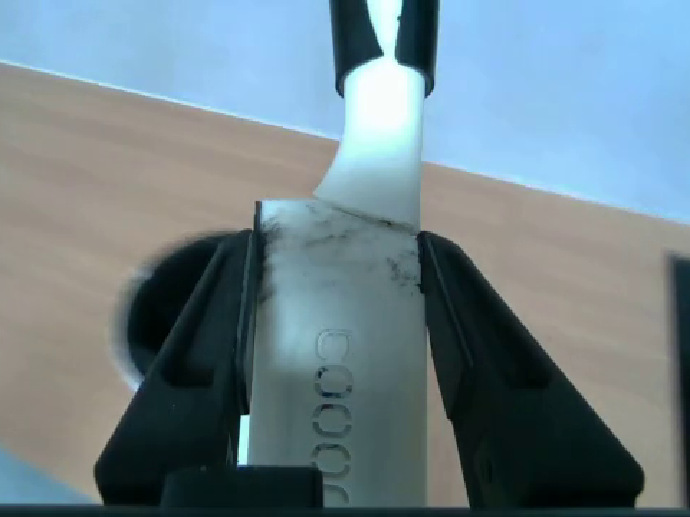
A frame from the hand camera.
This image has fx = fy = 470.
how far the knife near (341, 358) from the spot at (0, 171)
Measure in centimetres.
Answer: Approximately 92.1 centimetres.
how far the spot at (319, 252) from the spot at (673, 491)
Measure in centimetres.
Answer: Approximately 50.1 centimetres.
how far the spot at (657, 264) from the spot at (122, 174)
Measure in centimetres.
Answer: Approximately 81.2 centimetres.
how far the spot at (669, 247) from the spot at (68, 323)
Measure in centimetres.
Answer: Approximately 77.9 centimetres.
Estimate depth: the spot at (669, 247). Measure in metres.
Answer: The depth is 0.641 metres.
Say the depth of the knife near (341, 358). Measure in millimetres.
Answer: I'd say 124 millimetres.
